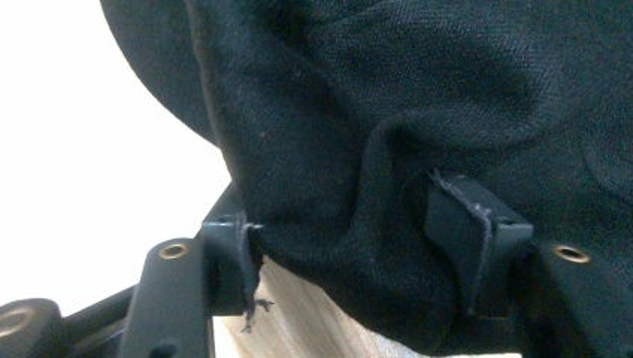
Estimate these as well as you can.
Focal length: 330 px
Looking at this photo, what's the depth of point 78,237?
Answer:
12.1 cm
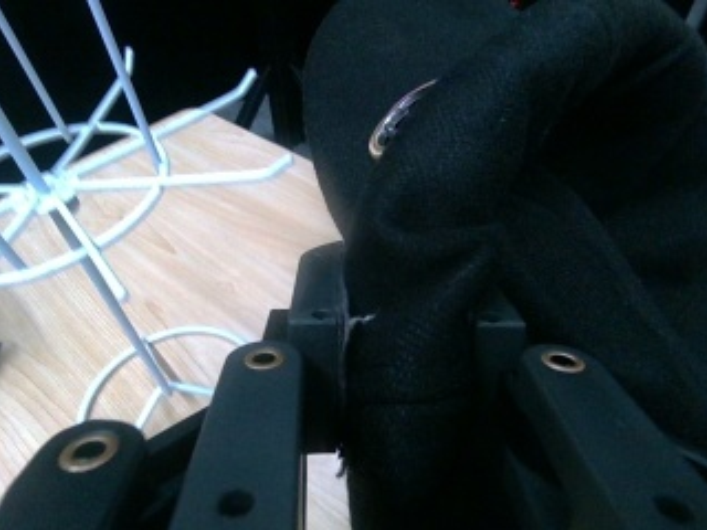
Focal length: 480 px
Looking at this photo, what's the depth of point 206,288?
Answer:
43.6 cm
